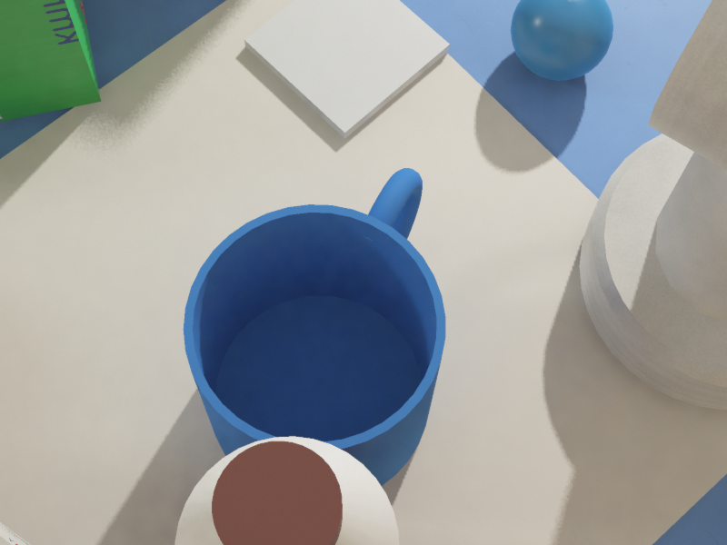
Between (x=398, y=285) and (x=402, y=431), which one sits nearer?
(x=402, y=431)

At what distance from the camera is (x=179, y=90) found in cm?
53.4

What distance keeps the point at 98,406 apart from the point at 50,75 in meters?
0.136

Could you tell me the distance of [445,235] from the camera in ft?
1.674

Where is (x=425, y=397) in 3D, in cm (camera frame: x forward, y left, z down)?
(40.7, -2.0, 4.1)

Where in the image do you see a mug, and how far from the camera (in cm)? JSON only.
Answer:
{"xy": [321, 330], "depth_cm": 49.0}

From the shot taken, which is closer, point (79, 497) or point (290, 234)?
point (290, 234)

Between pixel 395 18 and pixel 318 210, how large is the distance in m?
0.153

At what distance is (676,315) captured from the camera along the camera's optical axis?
0.461 metres

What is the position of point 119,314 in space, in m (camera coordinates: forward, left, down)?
(0.495, 0.097, 0.017)

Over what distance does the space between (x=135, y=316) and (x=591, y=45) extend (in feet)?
0.704

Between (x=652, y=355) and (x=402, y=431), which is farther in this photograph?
(x=652, y=355)

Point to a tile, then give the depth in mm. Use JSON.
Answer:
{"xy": [346, 54], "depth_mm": 536}

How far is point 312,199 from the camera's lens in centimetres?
51.6

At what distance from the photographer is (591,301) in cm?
48.7

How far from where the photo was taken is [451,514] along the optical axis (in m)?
0.467

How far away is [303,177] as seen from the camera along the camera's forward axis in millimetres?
519

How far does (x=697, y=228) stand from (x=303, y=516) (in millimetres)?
203

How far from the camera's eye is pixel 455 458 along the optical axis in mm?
476
